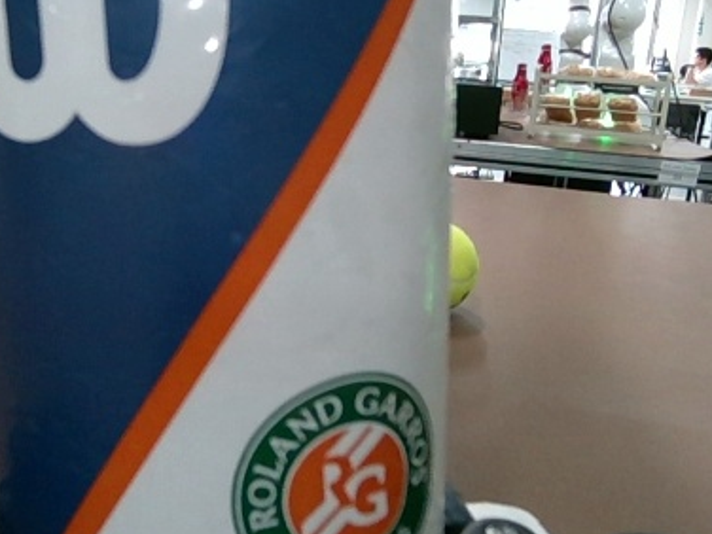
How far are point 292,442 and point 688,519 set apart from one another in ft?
0.96

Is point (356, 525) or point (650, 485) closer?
point (356, 525)

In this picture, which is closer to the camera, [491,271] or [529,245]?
[491,271]

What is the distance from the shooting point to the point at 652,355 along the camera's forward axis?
1.638ft

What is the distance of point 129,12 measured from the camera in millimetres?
67

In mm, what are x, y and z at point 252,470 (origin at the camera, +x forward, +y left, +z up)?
(80, 11, -22)

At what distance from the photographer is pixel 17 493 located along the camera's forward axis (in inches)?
3.39

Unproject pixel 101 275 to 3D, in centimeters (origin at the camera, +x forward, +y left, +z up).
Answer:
(7.4, 2.6, -0.1)

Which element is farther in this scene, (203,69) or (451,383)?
(451,383)

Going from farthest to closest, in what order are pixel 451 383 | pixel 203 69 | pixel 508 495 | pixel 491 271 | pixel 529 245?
pixel 529 245 → pixel 491 271 → pixel 451 383 → pixel 508 495 → pixel 203 69

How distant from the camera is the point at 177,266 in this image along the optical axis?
0.241 feet

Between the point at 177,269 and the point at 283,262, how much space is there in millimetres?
11

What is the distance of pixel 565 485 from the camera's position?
339 mm

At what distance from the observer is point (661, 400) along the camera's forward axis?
0.43 m

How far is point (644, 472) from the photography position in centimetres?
35.5

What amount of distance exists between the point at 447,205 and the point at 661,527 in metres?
0.27

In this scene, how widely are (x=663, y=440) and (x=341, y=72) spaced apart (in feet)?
1.20

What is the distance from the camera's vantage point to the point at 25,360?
0.262 feet

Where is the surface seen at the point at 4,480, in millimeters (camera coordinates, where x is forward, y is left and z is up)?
(88, 43, -26)

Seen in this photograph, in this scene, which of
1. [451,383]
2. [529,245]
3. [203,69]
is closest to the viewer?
[203,69]

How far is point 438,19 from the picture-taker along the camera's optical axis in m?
0.08

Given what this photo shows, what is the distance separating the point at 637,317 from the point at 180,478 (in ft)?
1.79

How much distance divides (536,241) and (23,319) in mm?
742
